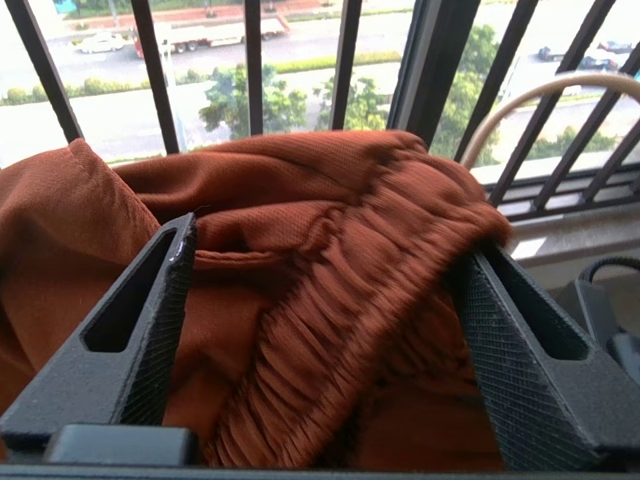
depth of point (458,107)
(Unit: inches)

Somewhere near 31.8 inches.

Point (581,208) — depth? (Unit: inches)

It's 42.8 inches away.

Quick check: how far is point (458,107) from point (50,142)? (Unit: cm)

70.5 centimeters

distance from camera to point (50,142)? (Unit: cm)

It's roughly 66.2 centimeters from the lens.

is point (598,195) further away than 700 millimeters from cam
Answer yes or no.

Yes

